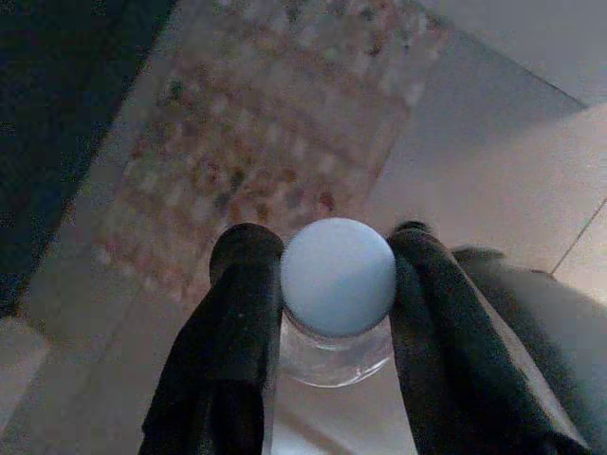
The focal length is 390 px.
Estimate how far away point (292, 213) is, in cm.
69.7
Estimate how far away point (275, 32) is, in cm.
67.3
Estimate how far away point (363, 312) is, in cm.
8.5
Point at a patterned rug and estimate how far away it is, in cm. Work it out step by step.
Pixel: (287, 99)
Edge pixels: (164, 88), (369, 190)
Apparent span = sqrt((369 - 164)**2 + (190 - 88)**2) = 229 px
Real span ~ 41.0 cm
Depth = focal length * real span / apparent span = 390 * 41.0 / 229 = 69.8 cm
